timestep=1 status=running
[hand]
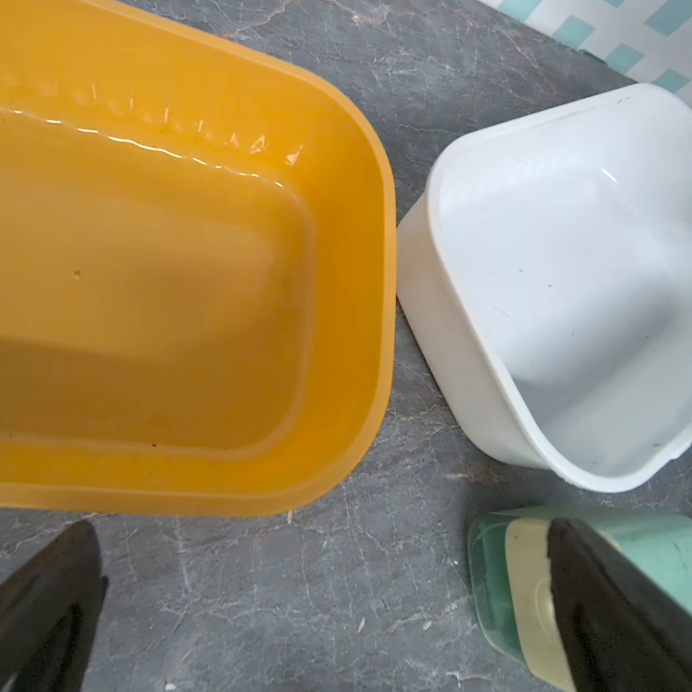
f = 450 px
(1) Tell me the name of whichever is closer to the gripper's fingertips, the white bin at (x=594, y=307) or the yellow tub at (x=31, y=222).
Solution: The yellow tub.
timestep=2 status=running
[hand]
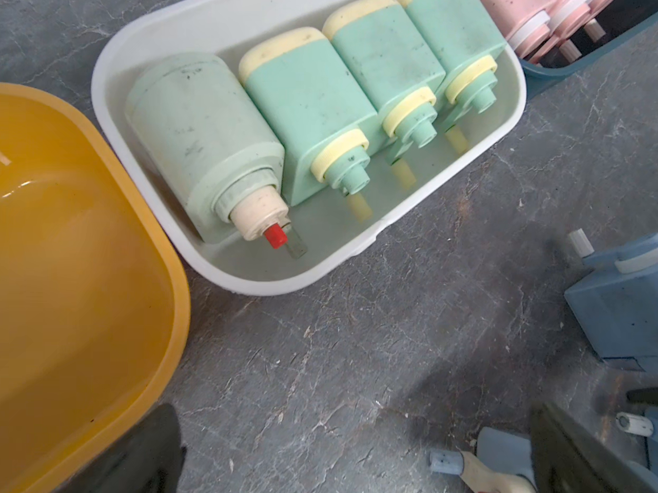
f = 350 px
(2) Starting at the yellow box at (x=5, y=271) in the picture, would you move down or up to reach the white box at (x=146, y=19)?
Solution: Up.
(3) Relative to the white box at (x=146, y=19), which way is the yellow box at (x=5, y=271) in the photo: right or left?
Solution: Left.
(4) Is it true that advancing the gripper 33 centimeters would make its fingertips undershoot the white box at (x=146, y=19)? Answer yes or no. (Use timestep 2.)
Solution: No.
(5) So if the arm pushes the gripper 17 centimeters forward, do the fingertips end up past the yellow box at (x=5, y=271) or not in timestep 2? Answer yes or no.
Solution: Yes.
